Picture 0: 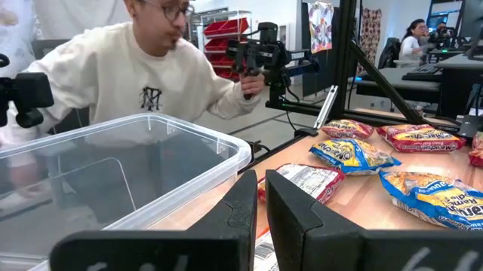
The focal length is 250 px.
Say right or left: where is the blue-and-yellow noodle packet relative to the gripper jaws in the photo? Right.
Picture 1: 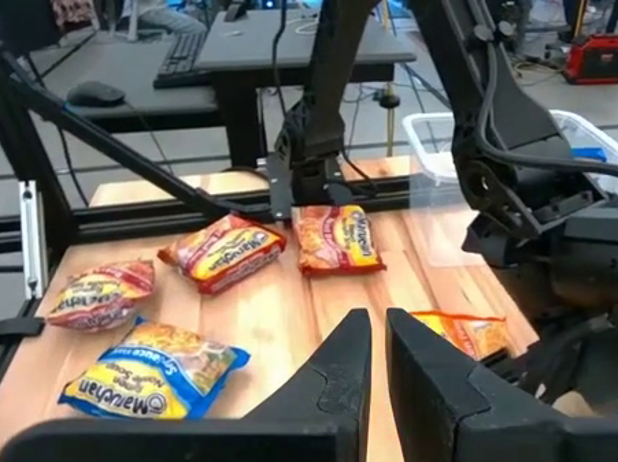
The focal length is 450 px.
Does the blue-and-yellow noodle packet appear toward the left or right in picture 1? Left.
